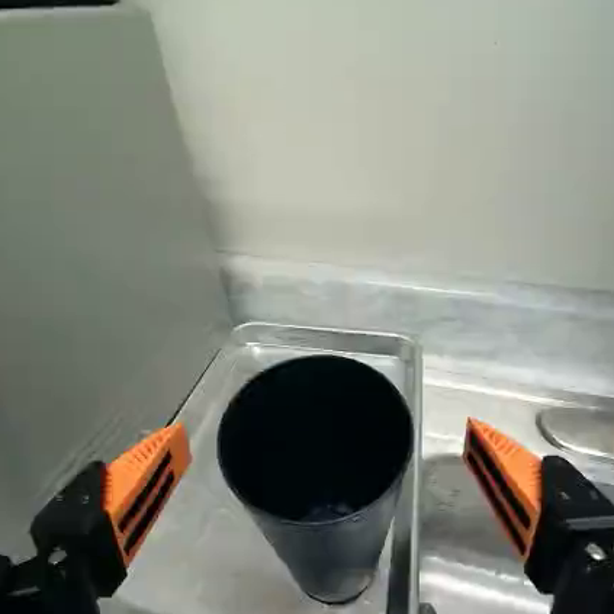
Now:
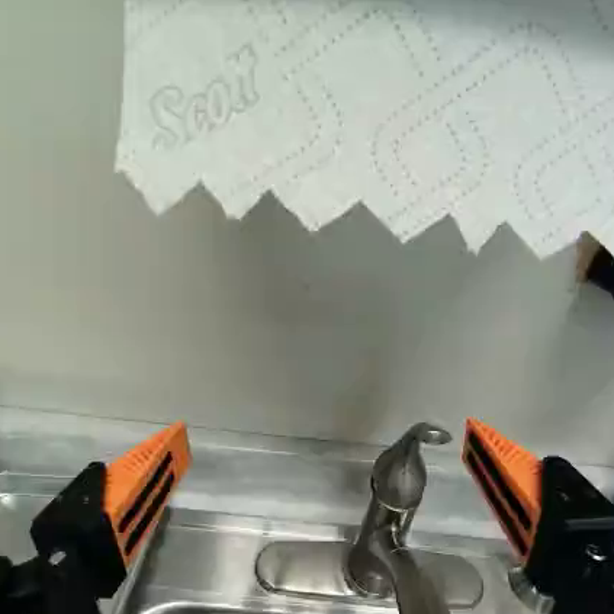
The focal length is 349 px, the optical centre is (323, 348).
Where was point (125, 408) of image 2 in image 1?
[383, 252]
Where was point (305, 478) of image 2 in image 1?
[592, 339]
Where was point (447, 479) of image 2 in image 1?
out of view
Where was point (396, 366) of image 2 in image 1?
out of view
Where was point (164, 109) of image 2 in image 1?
out of view
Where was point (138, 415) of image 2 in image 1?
[395, 261]
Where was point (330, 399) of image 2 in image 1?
out of view
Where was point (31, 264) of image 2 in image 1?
[333, 47]
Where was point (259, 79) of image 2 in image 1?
out of view
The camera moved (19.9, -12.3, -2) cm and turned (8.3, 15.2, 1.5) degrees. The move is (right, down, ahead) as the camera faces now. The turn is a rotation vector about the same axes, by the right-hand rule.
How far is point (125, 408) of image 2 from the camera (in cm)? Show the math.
Match in image 1: (383, 252)
Lens distortion: small
Without the rotation = (383, 252) rotated by (-8.3, -15.2, -1.5) degrees = (287, 305)
Parallax in x = 287 - 125 = 162 px
Pixels from centre = 287 - 323 = -36 px
Depth = (focal length × move right - pixels from centre × move ahead) / parallax = (349 × 19.9 - (-36) × (-2)) / 162 = (6945.1 - 72) / 162 = 6873.1 / 162 = 42.4 cm
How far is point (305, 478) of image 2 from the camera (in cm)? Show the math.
Match in image 1: (592, 339)
Lens distortion: small
Without the rotation = (592, 339) rotated by (-8.3, -15.2, -1.5) degrees = (468, 383)
Parallax in x = 468 - 305 = 163 px
Pixels from centre = 468 - 323 = 145 px
Depth = (focal length × move right - pixels from centre × move ahead) / parallax = (349 × 19.9 - 145 × (-2)) / 163 = (6945.1 - (-290)) / 163 = 7235.1 / 163 = 44.4 cm
